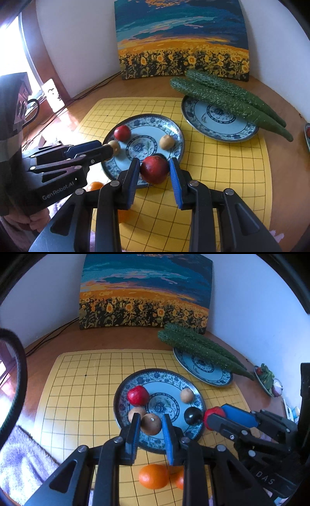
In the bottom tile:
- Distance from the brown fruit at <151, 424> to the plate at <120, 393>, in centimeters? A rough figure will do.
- I'd say 8cm.
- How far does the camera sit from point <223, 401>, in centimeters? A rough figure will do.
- About 22cm.
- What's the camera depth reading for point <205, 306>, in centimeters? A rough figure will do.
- I'd say 37cm.
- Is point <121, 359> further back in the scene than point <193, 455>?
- Yes.
